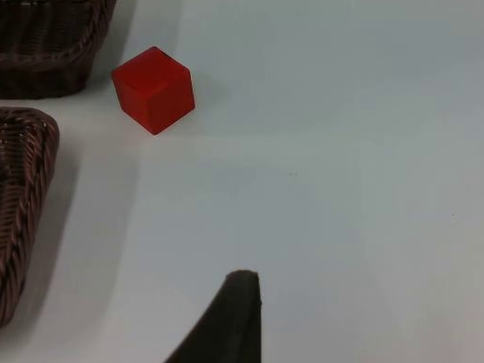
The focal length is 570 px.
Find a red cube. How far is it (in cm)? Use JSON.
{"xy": [153, 84], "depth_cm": 49.0}
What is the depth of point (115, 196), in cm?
47.1
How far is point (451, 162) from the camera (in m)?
0.496
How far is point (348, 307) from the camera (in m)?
0.408
